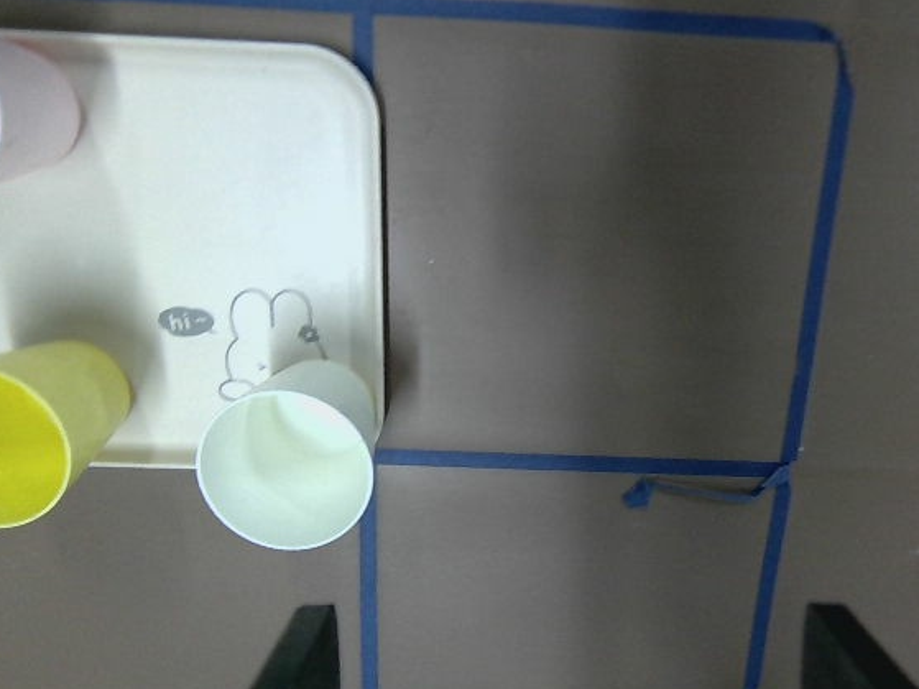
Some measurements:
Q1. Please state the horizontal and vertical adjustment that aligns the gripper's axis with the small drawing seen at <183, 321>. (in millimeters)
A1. left 190 millimetres, then up 42 millimetres

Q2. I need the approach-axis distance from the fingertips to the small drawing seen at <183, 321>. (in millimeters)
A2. about 245 millimetres

